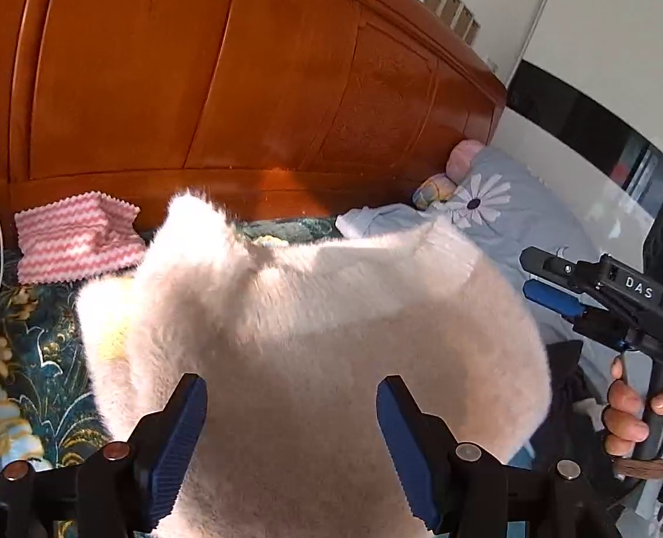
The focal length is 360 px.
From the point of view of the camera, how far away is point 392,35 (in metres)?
0.68

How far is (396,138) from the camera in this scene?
893mm

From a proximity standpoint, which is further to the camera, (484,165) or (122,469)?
(484,165)

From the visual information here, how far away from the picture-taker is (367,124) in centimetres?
78.5

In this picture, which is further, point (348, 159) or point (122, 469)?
point (348, 159)

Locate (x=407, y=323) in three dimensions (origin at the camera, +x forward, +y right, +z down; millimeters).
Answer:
(254, 55, 38)

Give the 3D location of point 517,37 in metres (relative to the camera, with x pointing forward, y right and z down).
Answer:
(1.317, 0.941, -1.117)

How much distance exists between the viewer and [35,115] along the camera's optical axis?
0.31 metres

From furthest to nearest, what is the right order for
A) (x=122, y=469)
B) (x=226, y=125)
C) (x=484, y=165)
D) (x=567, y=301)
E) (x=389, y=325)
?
(x=484, y=165) > (x=226, y=125) > (x=567, y=301) > (x=389, y=325) > (x=122, y=469)

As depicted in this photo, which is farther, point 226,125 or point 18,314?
point 226,125

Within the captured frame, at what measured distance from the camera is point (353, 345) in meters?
0.21

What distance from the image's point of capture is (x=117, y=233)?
19.28 inches

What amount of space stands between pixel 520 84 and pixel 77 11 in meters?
1.85

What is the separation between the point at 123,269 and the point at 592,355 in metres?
1.06

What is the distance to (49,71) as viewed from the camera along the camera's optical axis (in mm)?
292

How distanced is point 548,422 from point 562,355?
0.14 metres

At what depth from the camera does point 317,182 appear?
80.3cm

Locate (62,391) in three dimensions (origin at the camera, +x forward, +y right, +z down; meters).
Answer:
(0.286, -0.281, 0.129)

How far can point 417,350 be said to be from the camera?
9.36 inches

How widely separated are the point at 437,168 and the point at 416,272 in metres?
0.94

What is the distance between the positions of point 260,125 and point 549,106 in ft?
5.10

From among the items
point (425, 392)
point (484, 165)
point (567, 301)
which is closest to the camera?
point (425, 392)

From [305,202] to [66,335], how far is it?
585 millimetres
